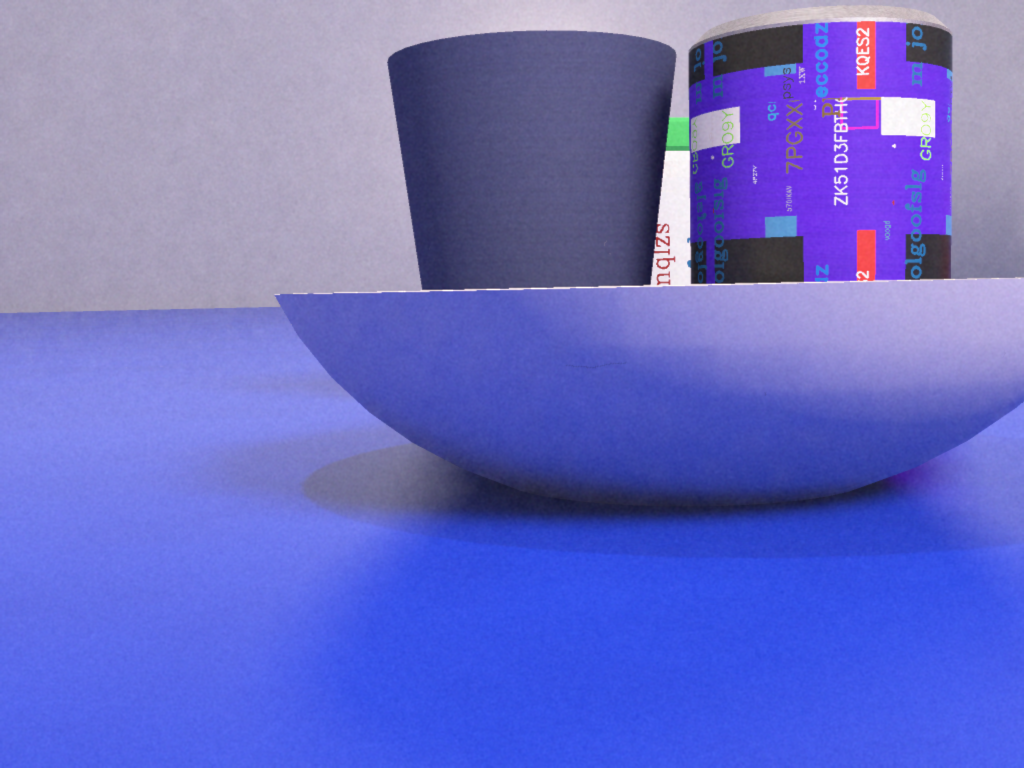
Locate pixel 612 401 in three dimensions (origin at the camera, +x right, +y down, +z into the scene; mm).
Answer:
(15, 3, 176)

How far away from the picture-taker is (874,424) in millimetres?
182

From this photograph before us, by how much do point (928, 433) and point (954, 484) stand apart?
0.038 meters

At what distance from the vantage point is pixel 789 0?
3331 mm

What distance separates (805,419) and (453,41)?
208 millimetres

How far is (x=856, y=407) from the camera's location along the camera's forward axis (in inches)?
6.97

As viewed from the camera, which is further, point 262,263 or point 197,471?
point 262,263

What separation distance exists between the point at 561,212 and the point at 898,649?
9.49 inches

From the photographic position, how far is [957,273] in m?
3.421

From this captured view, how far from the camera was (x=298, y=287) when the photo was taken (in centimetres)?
330.9

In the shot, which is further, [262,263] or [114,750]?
[262,263]

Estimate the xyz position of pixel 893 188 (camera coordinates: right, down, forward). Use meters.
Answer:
(0.101, -0.052, 0.320)

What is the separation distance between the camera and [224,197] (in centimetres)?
327.8

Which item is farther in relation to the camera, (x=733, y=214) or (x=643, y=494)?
(x=733, y=214)

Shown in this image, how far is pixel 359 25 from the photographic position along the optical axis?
3.264 m

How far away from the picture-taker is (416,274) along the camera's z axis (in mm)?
3326
